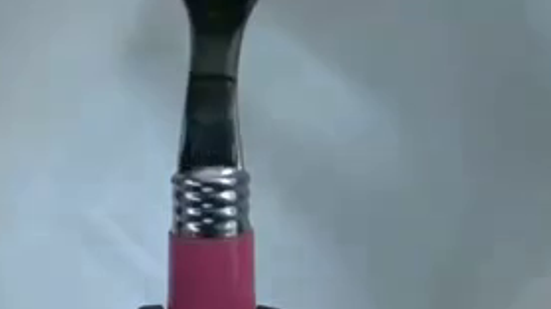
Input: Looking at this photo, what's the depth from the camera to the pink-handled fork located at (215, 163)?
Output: 9.4 cm
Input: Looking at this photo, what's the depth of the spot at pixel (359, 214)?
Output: 17.9 cm
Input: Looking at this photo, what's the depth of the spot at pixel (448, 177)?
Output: 18.0 cm
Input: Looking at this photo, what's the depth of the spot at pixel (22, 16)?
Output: 19.3 cm
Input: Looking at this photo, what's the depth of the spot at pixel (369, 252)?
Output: 17.9 cm
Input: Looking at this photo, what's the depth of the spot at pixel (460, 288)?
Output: 17.7 cm
